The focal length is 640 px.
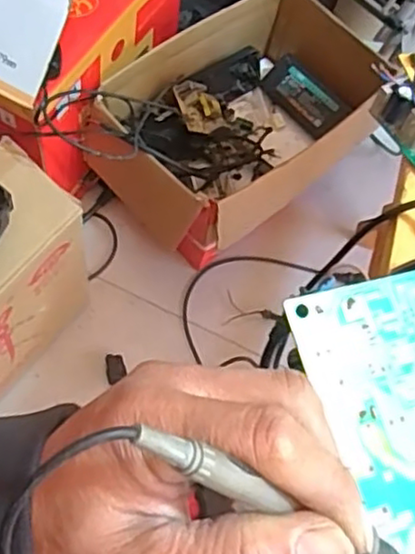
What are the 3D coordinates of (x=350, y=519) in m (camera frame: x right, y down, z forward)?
(0.043, 0.071, 0.226)

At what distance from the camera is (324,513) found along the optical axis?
22.4 cm

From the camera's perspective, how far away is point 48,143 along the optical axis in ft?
2.820

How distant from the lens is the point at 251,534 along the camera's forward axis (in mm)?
221

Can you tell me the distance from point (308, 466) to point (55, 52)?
0.621 m

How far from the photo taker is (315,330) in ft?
0.968

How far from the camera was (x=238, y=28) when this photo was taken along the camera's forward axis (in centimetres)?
97.1

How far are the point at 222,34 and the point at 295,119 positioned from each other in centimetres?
19.6

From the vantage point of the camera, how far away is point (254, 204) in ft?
2.776

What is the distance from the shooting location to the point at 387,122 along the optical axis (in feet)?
1.395

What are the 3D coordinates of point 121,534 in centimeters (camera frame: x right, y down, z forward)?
(-2.9, 7.9, 22.7)

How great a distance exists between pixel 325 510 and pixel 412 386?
0.325ft

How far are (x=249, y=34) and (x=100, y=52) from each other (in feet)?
1.003

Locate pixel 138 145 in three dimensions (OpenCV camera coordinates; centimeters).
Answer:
(-8.8, -16.9, 80.2)

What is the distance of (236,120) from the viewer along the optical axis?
3.410 ft

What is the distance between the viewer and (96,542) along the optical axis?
0.743 feet

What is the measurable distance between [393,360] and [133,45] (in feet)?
2.397
